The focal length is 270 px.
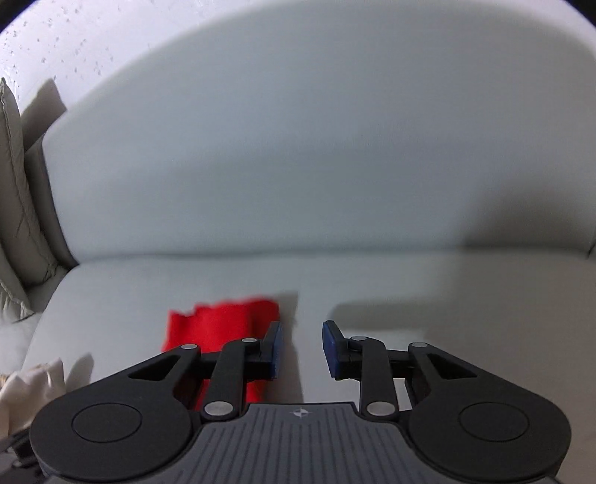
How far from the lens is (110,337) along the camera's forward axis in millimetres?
286

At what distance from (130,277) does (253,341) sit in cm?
35.3

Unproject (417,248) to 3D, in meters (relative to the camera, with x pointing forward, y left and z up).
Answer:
(0.295, -0.130, 0.014)

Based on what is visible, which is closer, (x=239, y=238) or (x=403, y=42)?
(x=403, y=42)

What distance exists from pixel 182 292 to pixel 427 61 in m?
0.377

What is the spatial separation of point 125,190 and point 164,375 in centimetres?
36.9

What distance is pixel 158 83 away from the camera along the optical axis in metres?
0.259

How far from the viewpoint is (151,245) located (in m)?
0.372

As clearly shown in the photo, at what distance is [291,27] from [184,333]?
0.327 meters

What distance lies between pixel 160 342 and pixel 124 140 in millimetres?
276

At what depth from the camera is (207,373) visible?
85mm

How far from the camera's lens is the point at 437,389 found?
60 millimetres

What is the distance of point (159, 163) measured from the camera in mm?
310

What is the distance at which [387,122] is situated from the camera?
9.51 inches

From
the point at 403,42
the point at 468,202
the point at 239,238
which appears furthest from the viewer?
the point at 239,238

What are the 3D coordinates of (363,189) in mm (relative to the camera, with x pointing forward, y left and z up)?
(280, -64, 75)

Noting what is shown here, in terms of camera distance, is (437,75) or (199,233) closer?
(437,75)

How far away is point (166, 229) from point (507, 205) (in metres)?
0.436

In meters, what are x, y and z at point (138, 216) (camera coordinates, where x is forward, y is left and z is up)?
(0.354, 0.242, 0.066)

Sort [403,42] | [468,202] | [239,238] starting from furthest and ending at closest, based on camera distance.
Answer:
[239,238] → [468,202] → [403,42]

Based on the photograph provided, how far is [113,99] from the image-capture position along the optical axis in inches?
10.93

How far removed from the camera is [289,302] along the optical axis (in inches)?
10.90

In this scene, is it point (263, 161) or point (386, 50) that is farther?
point (263, 161)
